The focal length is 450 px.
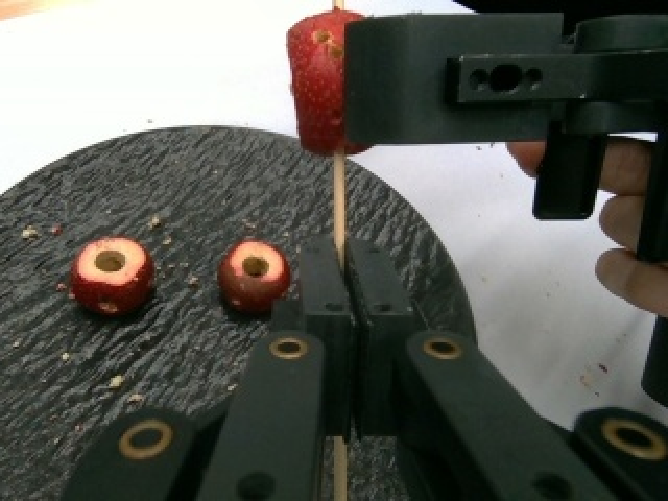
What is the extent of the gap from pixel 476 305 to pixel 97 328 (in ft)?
0.552

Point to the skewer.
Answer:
[337,197]

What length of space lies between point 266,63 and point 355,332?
0.965 feet

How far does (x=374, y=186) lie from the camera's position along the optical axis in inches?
9.04

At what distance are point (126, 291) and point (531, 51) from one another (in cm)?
14.7

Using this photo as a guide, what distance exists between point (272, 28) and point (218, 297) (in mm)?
266

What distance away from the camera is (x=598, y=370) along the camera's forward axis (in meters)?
0.212

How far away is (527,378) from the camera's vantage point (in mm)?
202

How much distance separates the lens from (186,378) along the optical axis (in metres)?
0.163

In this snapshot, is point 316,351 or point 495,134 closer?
point 316,351

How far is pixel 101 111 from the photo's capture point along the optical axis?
26.2 centimetres

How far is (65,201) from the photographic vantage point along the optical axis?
0.634ft

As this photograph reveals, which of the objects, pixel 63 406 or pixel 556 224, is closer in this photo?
pixel 63 406

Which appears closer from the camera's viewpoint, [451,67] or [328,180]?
[451,67]

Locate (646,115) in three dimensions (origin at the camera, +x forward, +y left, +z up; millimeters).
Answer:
(88, -57, 25)

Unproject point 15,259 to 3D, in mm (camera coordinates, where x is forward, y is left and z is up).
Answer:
(170, 128, -4)

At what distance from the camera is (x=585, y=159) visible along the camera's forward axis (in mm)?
134

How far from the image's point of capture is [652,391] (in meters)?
0.150
